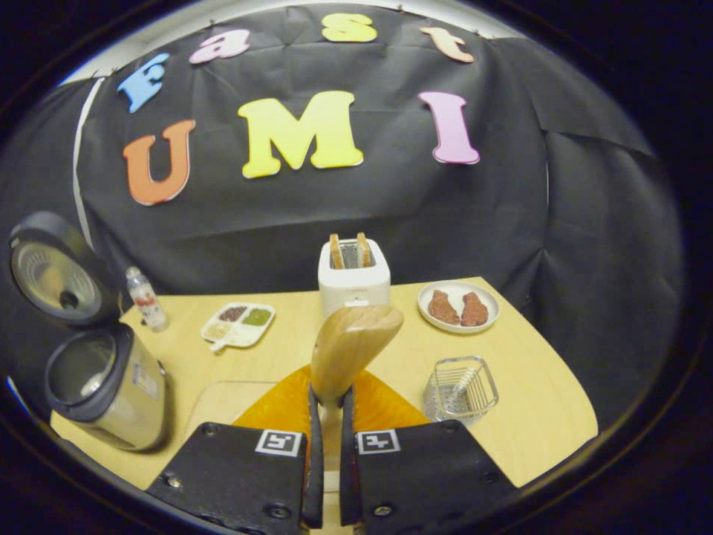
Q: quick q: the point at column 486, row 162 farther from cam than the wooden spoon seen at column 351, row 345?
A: Yes
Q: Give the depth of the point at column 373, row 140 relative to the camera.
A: The camera is separated from the point at column 373, row 140 by 24.4 in.
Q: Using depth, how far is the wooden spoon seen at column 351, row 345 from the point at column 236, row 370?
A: Measured in 3D, the distance from the wooden spoon seen at column 351, row 345 to the point at column 236, row 370 is 15.8 in.
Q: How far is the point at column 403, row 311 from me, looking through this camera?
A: The depth of the point at column 403, row 311 is 21.5 in.
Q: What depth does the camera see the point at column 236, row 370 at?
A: Measured from the camera, the point at column 236, row 370 is 14.5 in away.
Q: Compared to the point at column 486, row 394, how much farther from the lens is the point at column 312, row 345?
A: The additional distance from the camera to the point at column 312, row 345, beyond the point at column 486, row 394, is 7.3 in.
